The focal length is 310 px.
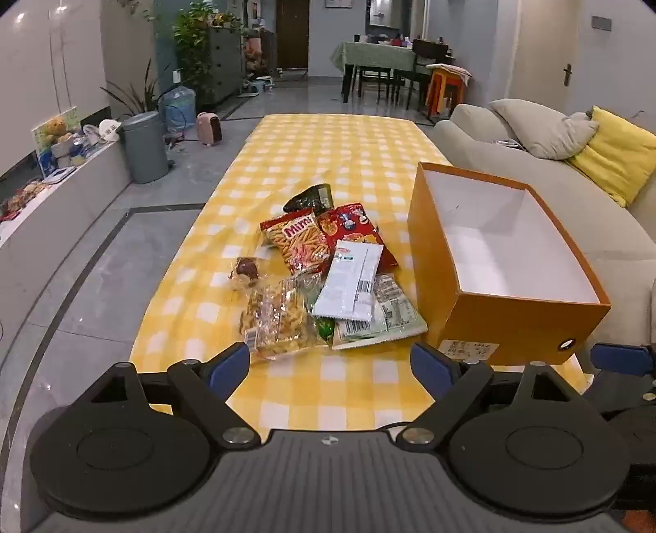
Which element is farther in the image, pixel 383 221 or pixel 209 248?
pixel 383 221

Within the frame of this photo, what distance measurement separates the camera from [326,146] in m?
0.797

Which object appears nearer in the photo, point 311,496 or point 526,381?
point 311,496

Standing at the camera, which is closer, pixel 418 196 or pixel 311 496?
pixel 311 496

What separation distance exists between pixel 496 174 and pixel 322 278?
788 mm

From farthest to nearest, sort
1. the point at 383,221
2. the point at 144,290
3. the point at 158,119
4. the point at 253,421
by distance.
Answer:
the point at 158,119
the point at 144,290
the point at 383,221
the point at 253,421

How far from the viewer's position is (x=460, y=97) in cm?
242.2

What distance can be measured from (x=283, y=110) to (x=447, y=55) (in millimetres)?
1977

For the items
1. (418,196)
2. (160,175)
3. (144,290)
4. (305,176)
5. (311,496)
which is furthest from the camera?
(160,175)

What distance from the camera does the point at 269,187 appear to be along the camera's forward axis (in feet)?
1.992

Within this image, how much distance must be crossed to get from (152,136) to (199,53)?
1.555 meters

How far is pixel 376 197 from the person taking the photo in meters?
0.587

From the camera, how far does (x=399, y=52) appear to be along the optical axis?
260.4 centimetres

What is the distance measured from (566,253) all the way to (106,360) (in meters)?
1.103

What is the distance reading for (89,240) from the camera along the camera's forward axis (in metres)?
1.131

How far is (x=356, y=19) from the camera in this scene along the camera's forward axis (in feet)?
12.101

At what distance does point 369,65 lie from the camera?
2755 millimetres

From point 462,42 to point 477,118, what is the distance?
2337 mm

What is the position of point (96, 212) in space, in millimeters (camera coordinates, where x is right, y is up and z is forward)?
(-1238, 320, 1256)

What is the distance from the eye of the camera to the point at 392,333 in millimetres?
321

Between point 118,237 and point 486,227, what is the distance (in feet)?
4.599

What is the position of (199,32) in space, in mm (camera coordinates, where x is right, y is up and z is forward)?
(-1233, 2293, 2041)

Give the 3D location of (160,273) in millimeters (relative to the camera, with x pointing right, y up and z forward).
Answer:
(-611, 0, 990)
